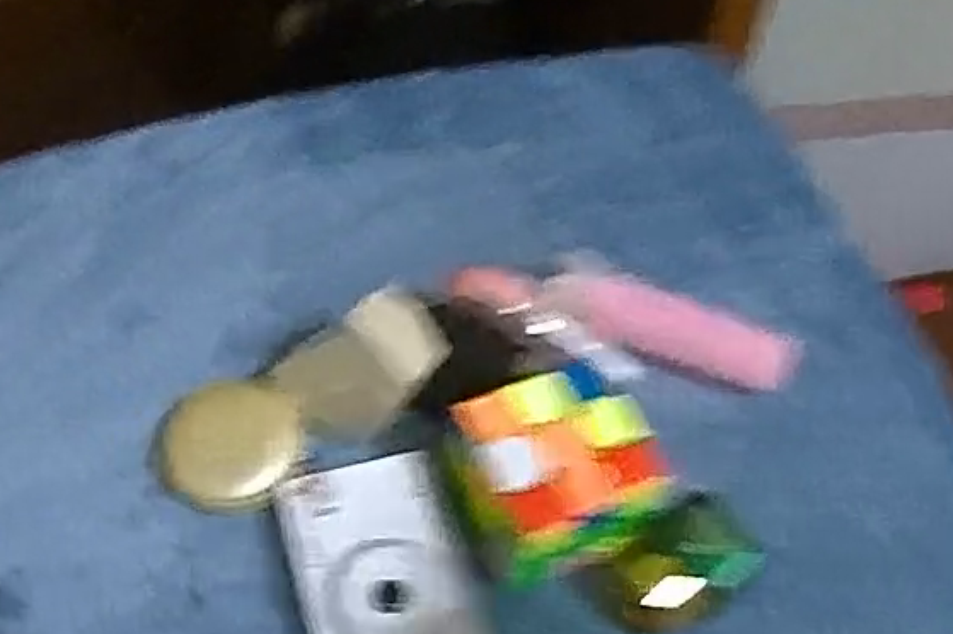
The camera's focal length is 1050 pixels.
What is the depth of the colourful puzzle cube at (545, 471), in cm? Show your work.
Real size ~ 6.7 cm
Edges: (461, 505), (650, 430)
Apparent size = sqrt((650 - 461)**2 + (505 - 430)**2) = 203 px
Distance = focal length * real size / apparent size = 1050 * 6.7 / 203 = 34.7 cm
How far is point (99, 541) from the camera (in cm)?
36.2
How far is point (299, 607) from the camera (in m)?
0.35
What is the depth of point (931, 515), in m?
0.38
